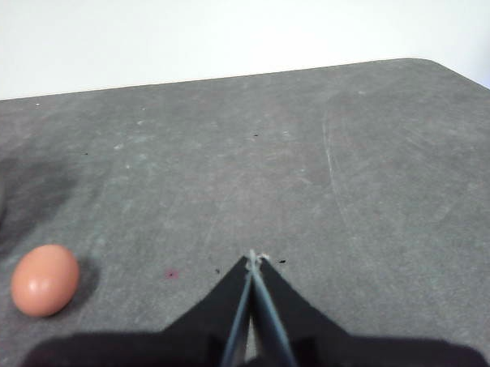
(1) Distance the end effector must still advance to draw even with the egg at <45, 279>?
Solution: around 9.8 centimeters
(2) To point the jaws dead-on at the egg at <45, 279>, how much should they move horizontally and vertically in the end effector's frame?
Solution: 14.4 centimeters left, then 7.3 centimeters down
